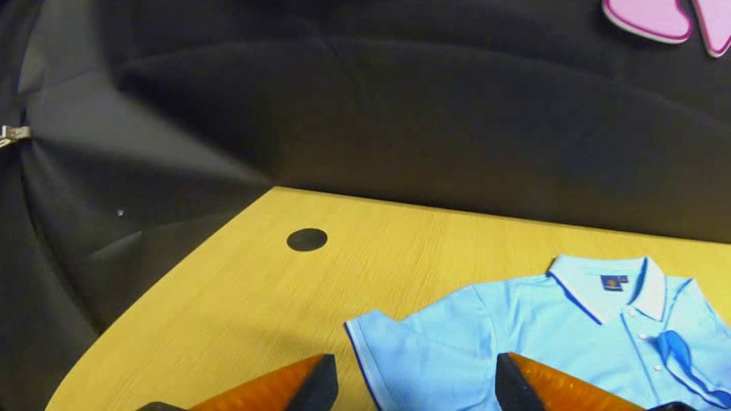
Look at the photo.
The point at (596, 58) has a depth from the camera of 9.6 in.
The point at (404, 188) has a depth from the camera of 18.2 in.
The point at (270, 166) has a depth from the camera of 19.4 in.
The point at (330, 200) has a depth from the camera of 19.8 in.
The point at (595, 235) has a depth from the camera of 15.2 in.
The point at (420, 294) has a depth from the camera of 12.5 in.
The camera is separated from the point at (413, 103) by 14.0 in.
